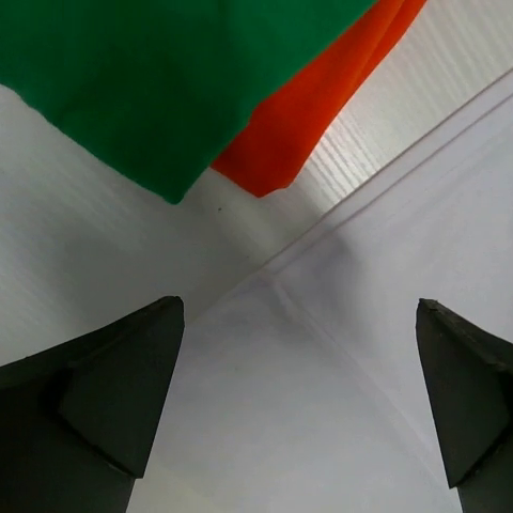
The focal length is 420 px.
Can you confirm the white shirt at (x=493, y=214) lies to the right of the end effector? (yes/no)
Yes.

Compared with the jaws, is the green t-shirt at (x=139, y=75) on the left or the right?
Left.

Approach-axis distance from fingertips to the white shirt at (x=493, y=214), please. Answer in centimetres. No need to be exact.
7 cm.

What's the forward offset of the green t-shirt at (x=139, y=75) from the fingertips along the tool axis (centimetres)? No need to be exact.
4 cm.

